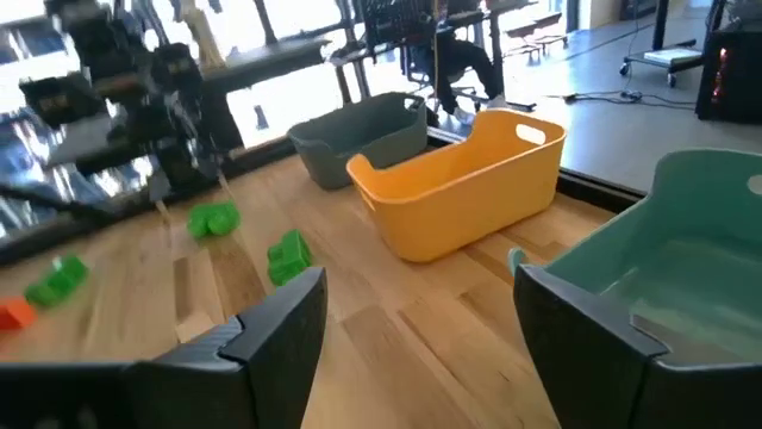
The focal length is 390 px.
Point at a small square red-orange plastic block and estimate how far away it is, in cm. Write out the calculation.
Position in the image: (17, 311)
Endpoints: (18, 298), (18, 328)
Span in pixels = 328 - 298 = 30 px
True span ≈ 3.3 cm
Distance = focal length · true span / span in pixels = 390 · 3.3 / 30 = 42.9 cm
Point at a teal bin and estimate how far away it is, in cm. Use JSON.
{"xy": [649, 292], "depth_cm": 27.9}
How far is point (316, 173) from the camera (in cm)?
55.2
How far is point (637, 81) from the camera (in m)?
3.198
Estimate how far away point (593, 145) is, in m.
2.410
